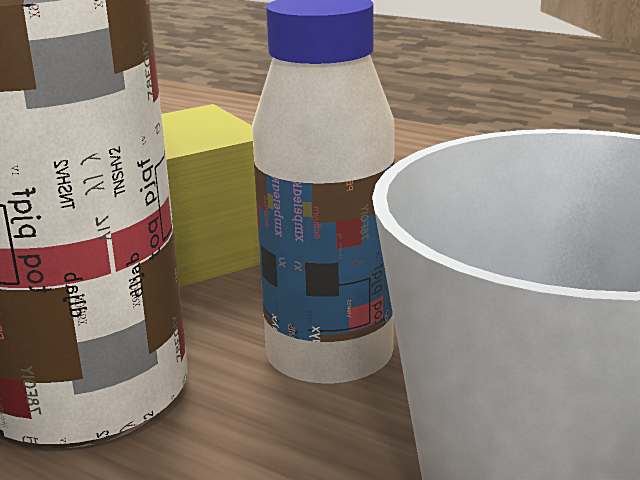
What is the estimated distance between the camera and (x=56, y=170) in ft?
0.747

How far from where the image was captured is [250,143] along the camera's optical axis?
0.348m

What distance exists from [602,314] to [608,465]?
3.7 cm

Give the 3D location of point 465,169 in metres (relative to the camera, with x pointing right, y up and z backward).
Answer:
(0.036, 0.018, -0.237)

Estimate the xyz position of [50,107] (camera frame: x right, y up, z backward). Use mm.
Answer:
(-63, 31, -221)

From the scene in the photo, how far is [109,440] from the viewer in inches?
10.63

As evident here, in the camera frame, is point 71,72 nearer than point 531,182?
Yes

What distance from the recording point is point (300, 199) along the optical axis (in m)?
0.268

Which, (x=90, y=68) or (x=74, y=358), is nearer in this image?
(x=90, y=68)

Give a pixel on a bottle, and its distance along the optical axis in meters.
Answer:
[322,192], 0.266 meters

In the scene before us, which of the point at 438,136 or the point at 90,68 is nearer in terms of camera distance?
the point at 90,68

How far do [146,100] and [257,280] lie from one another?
128 mm

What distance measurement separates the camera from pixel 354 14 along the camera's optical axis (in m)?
0.254

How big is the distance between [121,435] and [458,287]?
13.5 centimetres

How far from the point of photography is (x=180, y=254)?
34.9cm

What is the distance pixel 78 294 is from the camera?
242mm

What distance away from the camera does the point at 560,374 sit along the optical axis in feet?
0.566

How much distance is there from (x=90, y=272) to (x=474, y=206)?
9.9 cm
